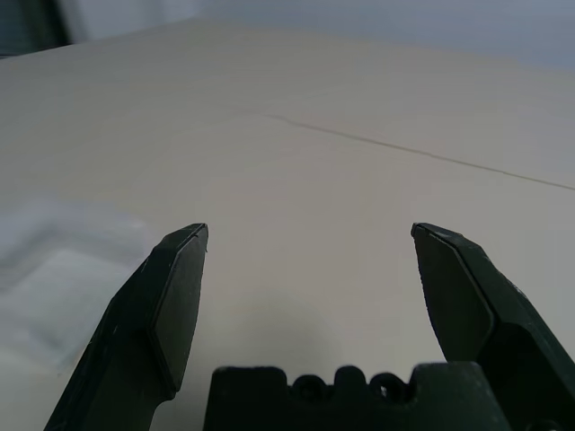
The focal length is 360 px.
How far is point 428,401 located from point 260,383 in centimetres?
2.8

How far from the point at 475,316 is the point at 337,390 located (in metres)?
0.044

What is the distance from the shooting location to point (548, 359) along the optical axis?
0.066 meters

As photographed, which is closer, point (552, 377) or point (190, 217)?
point (552, 377)

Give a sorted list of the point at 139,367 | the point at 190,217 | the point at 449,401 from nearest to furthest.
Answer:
1. the point at 449,401
2. the point at 139,367
3. the point at 190,217

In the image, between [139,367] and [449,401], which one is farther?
[139,367]

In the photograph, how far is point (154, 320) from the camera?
0.254 feet

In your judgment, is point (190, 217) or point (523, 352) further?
point (190, 217)

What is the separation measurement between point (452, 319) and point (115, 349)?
8.3cm

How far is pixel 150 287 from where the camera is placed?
85 millimetres

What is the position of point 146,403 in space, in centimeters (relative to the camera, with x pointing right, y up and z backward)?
(-3.1, -4.3, -8.0)

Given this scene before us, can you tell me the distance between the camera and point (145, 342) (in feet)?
0.253

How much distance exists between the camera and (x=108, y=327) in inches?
2.91

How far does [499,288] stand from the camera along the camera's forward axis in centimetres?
8.2

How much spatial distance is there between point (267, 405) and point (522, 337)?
54 millimetres

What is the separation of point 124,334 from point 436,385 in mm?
60

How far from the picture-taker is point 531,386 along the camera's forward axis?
70 millimetres

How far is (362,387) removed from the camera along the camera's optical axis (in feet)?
0.195

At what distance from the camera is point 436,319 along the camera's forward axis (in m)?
0.105

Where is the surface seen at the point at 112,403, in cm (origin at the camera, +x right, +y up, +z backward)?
(-3.2, -3.6, -6.7)

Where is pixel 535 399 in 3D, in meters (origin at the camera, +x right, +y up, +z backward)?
(0.050, -0.036, -0.069)

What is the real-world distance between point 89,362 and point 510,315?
86 millimetres

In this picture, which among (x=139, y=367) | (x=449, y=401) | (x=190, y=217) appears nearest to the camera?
(x=449, y=401)
